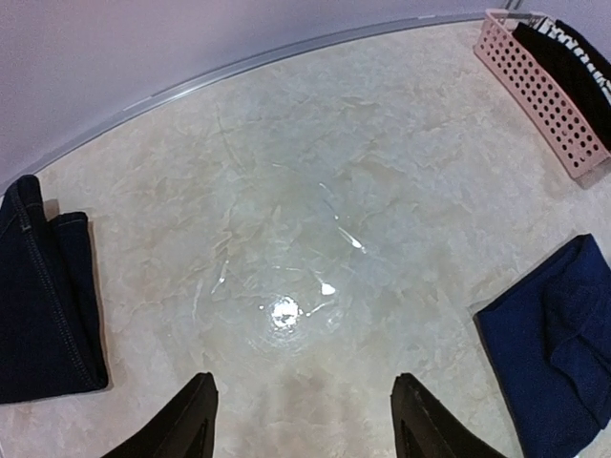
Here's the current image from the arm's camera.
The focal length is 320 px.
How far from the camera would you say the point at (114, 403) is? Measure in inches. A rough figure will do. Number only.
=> 10
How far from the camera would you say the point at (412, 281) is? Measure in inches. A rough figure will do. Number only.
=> 12
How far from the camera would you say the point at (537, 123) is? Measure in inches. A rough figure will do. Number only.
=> 15
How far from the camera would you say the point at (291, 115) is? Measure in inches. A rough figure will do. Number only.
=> 15
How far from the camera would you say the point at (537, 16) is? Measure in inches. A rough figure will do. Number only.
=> 15
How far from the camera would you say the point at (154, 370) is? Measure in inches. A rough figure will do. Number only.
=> 10
